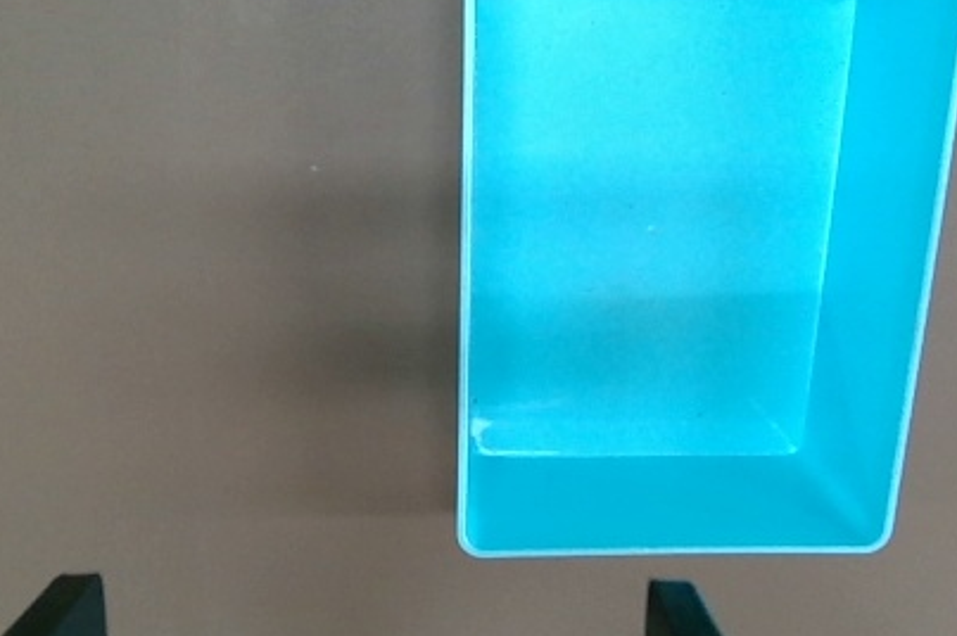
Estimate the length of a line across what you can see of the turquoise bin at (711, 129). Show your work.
Real size ≈ 25.7 cm
Edge pixels: (461, 246), (933, 254)
Size in pixels = √((933 - 461)² + (254 - 246)²) = 472 px
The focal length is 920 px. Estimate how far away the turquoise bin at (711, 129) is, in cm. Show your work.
Depth = focal length · real size / size in pixels = 920 · 25.7 / 472 = 50.1 cm
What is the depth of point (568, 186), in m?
0.551
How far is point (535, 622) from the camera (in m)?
0.628
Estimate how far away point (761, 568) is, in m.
0.621
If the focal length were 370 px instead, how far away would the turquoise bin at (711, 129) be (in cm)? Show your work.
Depth = focal length · real size / size in pixels = 370 · 25.7 / 472 = 20.1 cm
